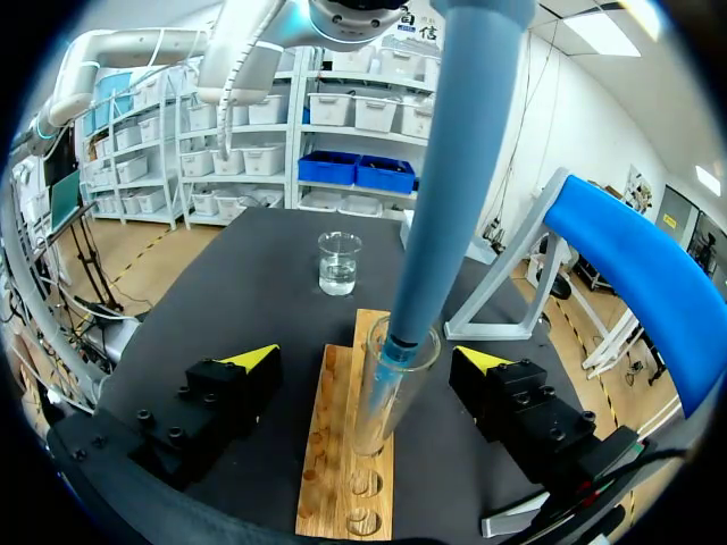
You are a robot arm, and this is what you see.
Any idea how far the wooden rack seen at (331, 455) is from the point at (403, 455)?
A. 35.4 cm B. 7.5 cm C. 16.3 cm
B. 7.5 cm
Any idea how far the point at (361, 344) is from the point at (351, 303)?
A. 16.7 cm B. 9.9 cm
A. 16.7 cm
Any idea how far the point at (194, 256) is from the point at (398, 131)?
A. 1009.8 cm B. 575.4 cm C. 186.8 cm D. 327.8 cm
C. 186.8 cm
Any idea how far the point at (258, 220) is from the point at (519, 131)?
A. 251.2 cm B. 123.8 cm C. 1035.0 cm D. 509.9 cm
A. 251.2 cm
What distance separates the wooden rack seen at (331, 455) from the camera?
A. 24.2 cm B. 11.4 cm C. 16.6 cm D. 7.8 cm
C. 16.6 cm
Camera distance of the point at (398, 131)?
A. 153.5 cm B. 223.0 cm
A. 153.5 cm
